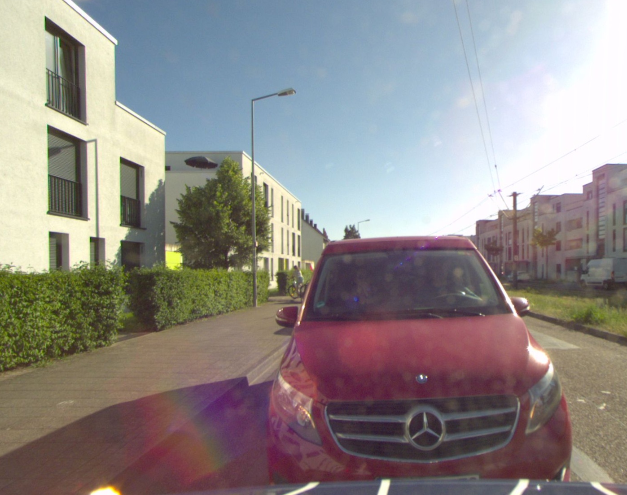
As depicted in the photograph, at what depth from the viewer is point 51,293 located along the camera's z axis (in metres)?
7.27

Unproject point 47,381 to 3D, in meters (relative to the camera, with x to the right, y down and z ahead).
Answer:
(-3.67, 1.95, 6.53)

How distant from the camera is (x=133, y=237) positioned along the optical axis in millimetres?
16006

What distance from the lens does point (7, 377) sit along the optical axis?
6517mm

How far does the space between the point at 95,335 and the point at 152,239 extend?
960 centimetres

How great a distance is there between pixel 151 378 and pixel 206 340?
3285 millimetres

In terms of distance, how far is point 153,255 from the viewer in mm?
17222

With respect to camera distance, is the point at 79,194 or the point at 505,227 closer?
the point at 79,194

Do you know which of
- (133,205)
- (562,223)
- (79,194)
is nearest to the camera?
(79,194)

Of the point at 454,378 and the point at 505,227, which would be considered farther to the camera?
the point at 505,227

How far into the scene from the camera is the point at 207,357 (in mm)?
8002

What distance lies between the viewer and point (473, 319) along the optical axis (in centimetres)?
362

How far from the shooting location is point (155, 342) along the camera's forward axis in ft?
31.2

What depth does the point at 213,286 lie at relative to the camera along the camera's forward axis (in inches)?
531

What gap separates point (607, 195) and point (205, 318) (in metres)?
45.6

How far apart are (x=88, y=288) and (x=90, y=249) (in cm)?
699

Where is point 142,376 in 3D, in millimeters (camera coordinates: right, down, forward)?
(-2485, 1980, 6637)

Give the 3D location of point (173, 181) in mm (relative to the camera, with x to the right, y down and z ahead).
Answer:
(-7358, -3580, 25037)

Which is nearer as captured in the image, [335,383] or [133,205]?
[335,383]

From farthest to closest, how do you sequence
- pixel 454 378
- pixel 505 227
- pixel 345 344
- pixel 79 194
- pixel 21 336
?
pixel 505 227
pixel 79 194
pixel 21 336
pixel 345 344
pixel 454 378

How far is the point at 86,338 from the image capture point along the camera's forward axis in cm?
787

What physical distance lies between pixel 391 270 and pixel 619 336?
264 inches

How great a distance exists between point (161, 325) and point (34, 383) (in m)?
4.08
